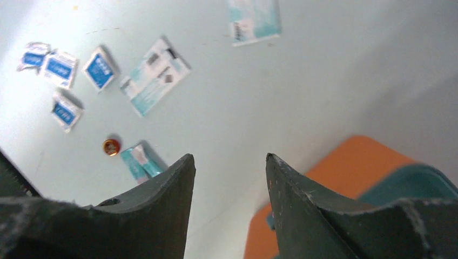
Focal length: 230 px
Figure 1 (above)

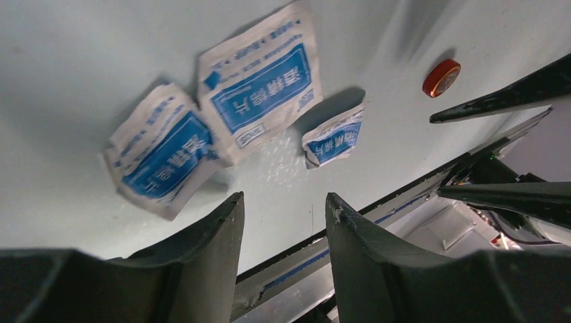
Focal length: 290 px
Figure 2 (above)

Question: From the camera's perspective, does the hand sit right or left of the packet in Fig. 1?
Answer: right

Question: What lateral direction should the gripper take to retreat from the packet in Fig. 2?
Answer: right

